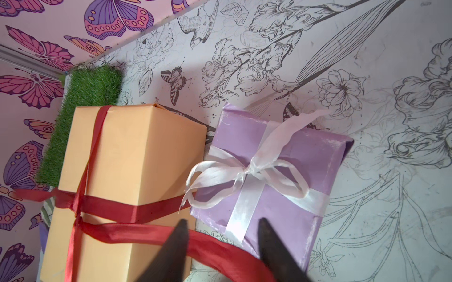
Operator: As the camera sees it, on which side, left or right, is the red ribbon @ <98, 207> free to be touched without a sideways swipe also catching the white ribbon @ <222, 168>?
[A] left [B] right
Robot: A
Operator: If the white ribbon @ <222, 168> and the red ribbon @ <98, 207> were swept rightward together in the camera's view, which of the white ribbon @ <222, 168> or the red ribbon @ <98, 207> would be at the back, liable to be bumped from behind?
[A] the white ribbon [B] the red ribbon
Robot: B
